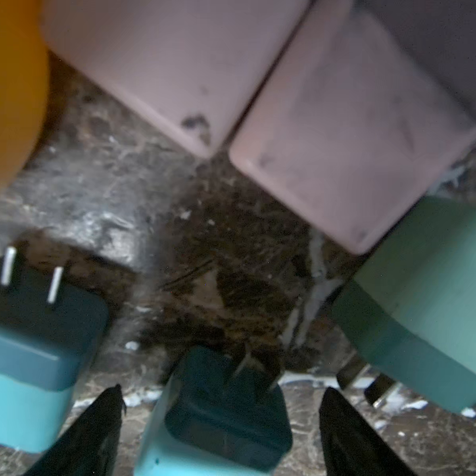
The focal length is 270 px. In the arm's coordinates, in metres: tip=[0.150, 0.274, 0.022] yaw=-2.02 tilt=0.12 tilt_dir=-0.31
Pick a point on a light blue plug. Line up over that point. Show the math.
Light blue plug: pixel (213, 421)
Going straight down, the gripper lands at: (220, 393)
Offset right in the image: about -0.002 m
Offset up in the image: about 0.005 m (measured parallel to the ground, though from here the point appears below the landing spot)
Image right, in the arm's axes = (cos(yaw), sin(yaw)) = (cos(-2.02), sin(-2.02)) = (-0.434, -0.901)
Image up, in the arm's axes = (-sin(yaw), cos(yaw)) = (0.901, -0.434)
Move = offset right * image right + offset up * image up = -0.002 * (-0.434, -0.901) + 0.005 * (0.901, -0.434) = (0.005, 0.000) m
Goal = tip + move = (0.150, 0.274) + (0.005, 0.000) = (0.155, 0.274) m
Length of the move = sqrt(0.005^2 + 0.000^2) = 0.005 m
Already lined up (within 0.02 m)? 0.005 < 0.02, so yes
